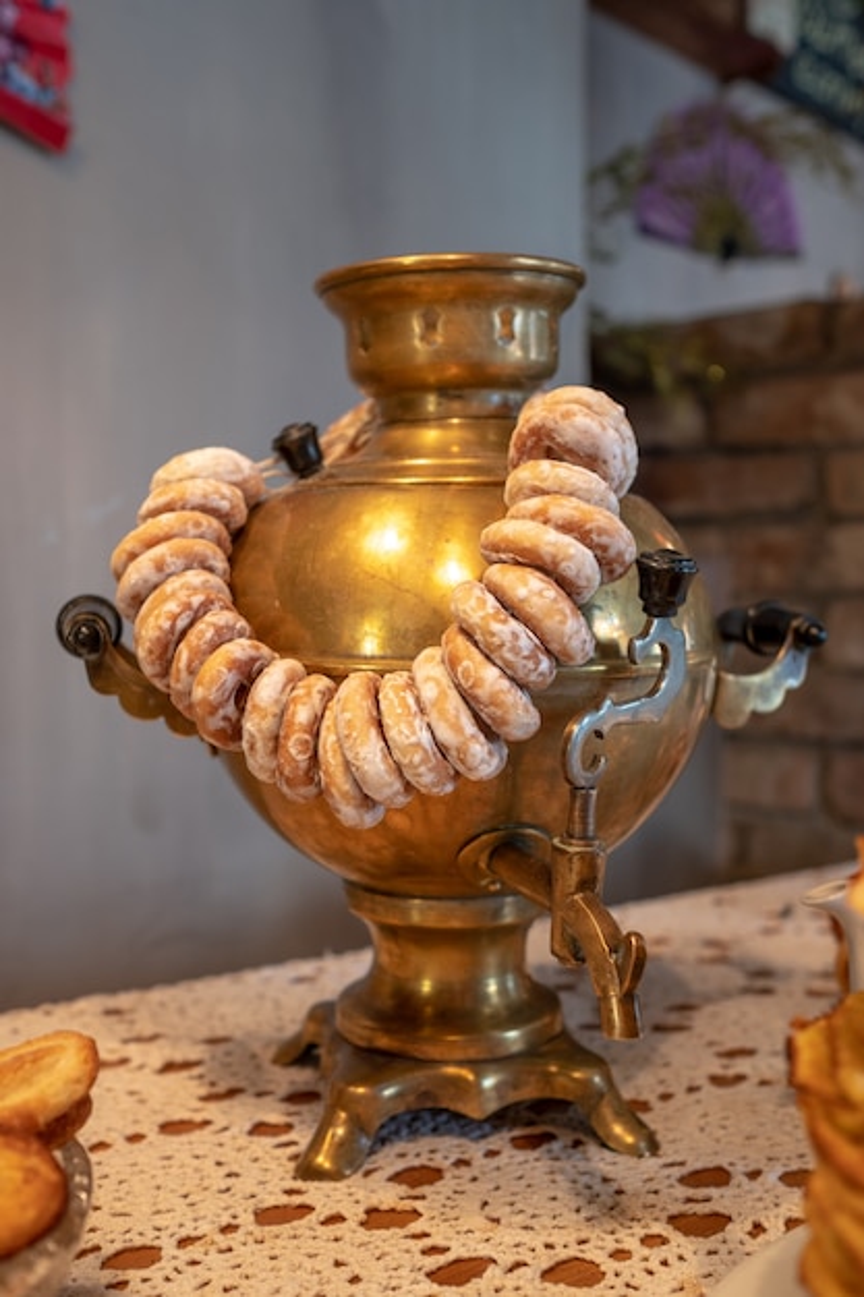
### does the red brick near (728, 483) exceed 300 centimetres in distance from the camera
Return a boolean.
False

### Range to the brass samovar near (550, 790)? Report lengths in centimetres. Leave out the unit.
99.9

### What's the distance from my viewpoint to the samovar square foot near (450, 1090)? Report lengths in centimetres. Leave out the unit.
105.5

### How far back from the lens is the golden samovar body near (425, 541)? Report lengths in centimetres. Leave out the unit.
99.4

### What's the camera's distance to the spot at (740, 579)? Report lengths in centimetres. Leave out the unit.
218.4

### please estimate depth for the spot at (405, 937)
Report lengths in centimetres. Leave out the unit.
108.3

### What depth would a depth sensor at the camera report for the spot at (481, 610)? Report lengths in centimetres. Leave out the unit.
93.6

